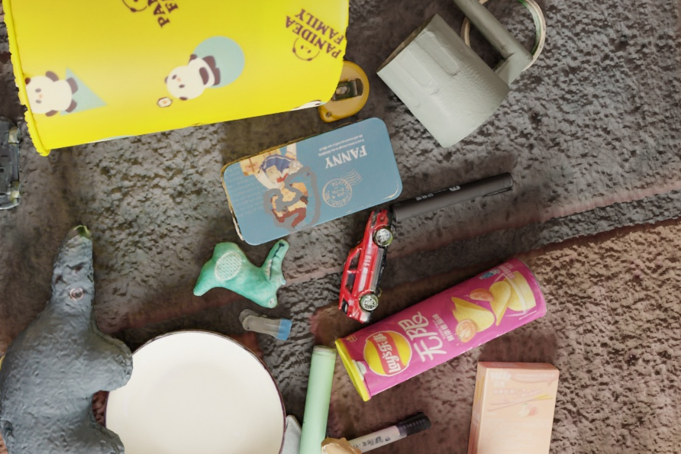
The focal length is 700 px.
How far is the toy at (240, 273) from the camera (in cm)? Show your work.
Opposite edges: (196, 282), (286, 282)
Actual span parallel to the image plane ~ 9.5 cm
Span in the image = 286 - 196 = 90 px
Depth = focal length * actual span / span in the image = 700 * 9.5 / 90 = 73.9 cm
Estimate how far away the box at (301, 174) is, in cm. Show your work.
Opposite edges: (231, 208), (394, 153)
Actual span parallel to the image plane ~ 17.4 cm
Span in the image = sqrt((394 - 231)**2 + (208 - 153)**2) = 172 px
Depth = focal length * actual span / span in the image = 700 * 17.4 / 172 = 70.8 cm
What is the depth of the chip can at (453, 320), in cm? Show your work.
Opposite edges: (346, 371), (537, 281)
Actual span parallel to the image plane ~ 22.2 cm
Span in the image = sqrt((537 - 346)**2 + (371 - 281)**2) = 211 px
Depth = focal length * actual span / span in the image = 700 * 22.2 / 211 = 73.6 cm
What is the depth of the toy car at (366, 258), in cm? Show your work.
Opposite edges: (379, 208), (353, 319)
Actual span parallel to the image plane ~ 11.9 cm
Span in the image = sqrt((379 - 353)**2 + (319 - 208)**2) = 114 px
Depth = focal length * actual span / span in the image = 700 * 11.9 / 114 = 73.1 cm
